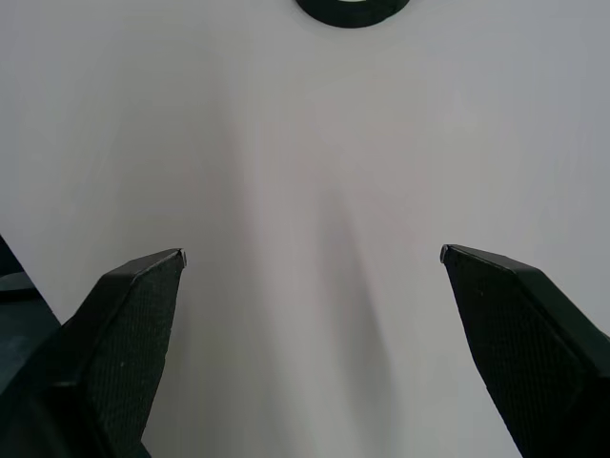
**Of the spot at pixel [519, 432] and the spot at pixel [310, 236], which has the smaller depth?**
spot at pixel [519, 432]

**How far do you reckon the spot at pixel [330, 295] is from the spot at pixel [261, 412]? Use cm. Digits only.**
5.5

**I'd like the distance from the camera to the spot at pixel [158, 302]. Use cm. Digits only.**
8.3

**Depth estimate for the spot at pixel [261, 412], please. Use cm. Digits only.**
14.9

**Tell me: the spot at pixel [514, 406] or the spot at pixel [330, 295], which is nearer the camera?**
spot at pixel [514, 406]

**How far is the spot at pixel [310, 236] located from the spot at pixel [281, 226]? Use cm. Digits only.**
1.4

